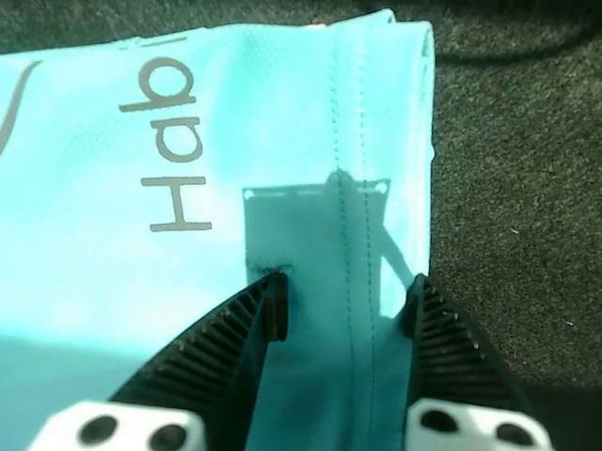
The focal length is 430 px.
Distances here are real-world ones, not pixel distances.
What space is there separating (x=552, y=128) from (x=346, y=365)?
96 mm

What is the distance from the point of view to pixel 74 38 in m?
0.135

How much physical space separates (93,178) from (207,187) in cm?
3.5

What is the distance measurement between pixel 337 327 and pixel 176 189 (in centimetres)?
6.4

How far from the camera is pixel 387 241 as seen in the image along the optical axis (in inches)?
4.89

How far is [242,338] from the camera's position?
10.5cm

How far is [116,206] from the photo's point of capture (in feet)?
0.426

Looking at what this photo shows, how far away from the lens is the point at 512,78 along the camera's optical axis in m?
0.128

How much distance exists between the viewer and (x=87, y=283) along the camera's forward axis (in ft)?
0.433

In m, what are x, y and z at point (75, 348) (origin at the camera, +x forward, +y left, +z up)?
(0.132, 0.068, -0.040)

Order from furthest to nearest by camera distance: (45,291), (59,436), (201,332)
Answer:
(45,291), (201,332), (59,436)

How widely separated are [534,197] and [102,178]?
135 mm

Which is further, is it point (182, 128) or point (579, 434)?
point (579, 434)

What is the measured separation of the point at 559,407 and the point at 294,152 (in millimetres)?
138

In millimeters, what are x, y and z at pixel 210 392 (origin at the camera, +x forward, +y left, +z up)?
(87, 18, -35)

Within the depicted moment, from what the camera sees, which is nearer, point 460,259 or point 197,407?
point 197,407

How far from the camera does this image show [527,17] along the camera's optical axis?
0.123m

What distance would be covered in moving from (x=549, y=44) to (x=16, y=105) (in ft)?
0.516

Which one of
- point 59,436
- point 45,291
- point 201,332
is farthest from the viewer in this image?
point 45,291

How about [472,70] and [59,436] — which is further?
[472,70]

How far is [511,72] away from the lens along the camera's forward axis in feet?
0.418

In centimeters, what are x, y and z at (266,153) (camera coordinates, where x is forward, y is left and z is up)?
(12.4, 0.9, 1.9)

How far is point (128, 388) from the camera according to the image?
8.6 cm
